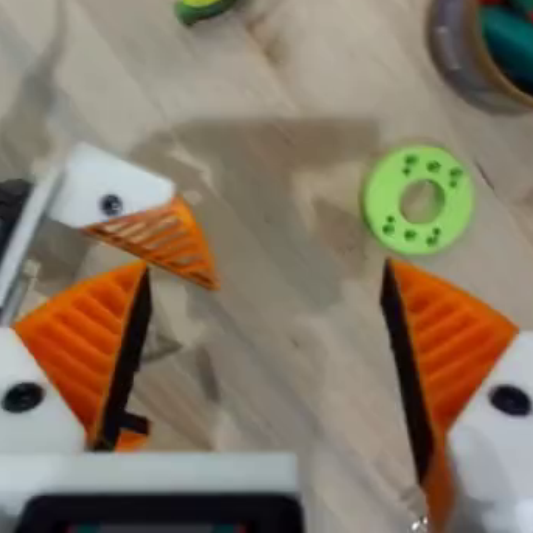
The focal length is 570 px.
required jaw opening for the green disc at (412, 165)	9 cm.
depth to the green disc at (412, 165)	44 cm.
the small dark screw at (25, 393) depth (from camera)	14 cm.
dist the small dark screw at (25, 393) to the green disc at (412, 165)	37 cm.
